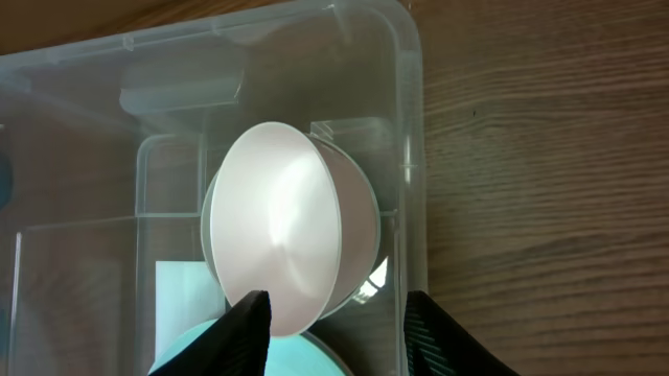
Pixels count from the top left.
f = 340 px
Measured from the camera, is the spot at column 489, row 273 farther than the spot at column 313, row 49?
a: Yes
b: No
a: Yes
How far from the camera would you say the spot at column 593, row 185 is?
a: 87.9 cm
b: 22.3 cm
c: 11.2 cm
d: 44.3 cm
b: 22.3 cm
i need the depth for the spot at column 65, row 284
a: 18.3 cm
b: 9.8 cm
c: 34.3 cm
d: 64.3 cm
c: 34.3 cm
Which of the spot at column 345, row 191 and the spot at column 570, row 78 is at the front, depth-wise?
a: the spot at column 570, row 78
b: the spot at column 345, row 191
b: the spot at column 345, row 191
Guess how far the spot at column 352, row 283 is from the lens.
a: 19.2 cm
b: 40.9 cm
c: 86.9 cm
a: 19.2 cm
